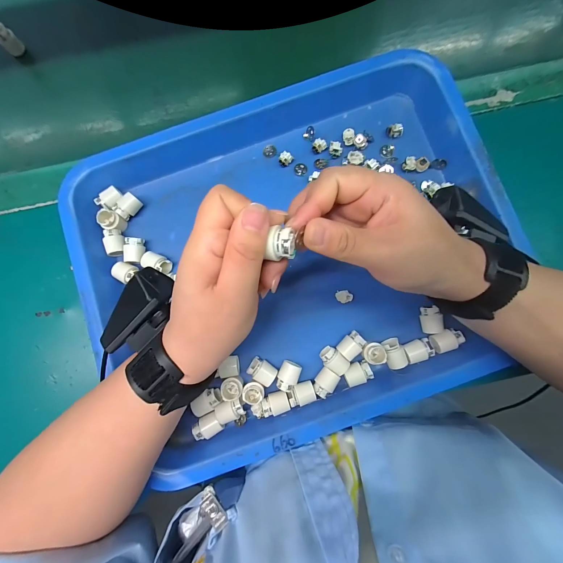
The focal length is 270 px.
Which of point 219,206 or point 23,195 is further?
point 23,195

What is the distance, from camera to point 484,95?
32.9 cm

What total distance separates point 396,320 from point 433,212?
14.1 cm

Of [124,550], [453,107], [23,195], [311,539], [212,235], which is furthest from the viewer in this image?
[23,195]

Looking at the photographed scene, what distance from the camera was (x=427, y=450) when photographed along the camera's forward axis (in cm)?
20.3

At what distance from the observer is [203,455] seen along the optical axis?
0.822ft

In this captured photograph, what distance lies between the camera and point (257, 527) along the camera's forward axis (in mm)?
183

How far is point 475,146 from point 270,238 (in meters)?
0.261

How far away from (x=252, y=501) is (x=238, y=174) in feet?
1.058

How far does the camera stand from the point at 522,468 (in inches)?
6.90

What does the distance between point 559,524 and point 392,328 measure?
0.163m

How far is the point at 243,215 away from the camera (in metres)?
0.143

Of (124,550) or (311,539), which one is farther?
(124,550)

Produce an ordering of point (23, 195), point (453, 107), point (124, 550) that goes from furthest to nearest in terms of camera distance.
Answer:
point (23, 195) > point (453, 107) > point (124, 550)

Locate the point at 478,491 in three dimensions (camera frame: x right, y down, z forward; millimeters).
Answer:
(126, 134, 170)

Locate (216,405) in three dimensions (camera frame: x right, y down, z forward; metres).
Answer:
(-0.066, 0.125, 0.267)

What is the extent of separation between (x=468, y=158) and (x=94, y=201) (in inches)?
15.91

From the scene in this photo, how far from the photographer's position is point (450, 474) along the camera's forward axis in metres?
0.183

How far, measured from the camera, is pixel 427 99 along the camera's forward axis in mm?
294

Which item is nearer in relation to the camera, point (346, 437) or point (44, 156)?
point (346, 437)

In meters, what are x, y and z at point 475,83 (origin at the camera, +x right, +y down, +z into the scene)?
(0.241, -0.246, 0.330)

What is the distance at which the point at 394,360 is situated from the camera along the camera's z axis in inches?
10.62

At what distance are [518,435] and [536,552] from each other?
0.317 meters
